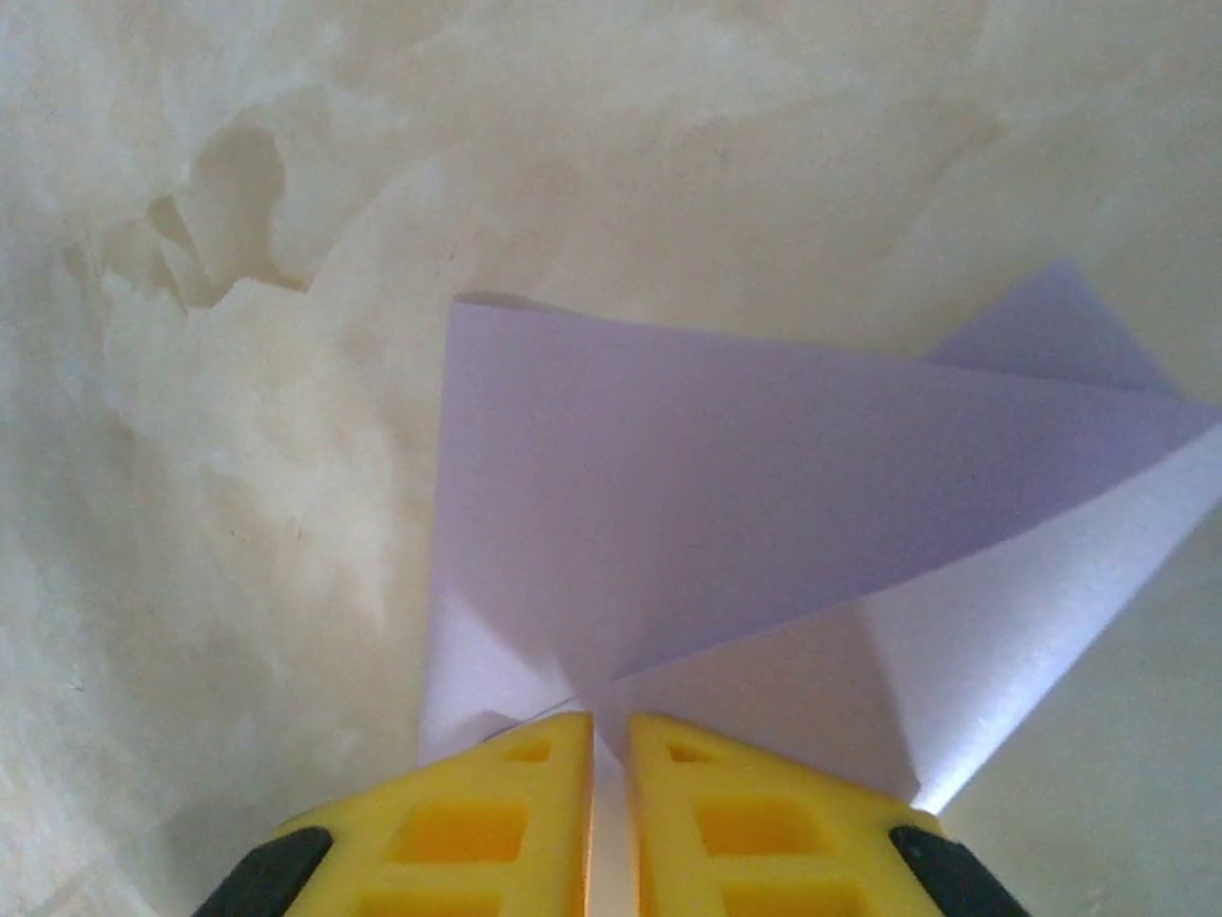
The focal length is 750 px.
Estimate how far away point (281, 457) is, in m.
0.125
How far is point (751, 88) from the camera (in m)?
0.074
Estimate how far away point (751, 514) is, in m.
0.080
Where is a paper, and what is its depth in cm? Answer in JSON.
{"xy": [833, 558], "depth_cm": 7.5}
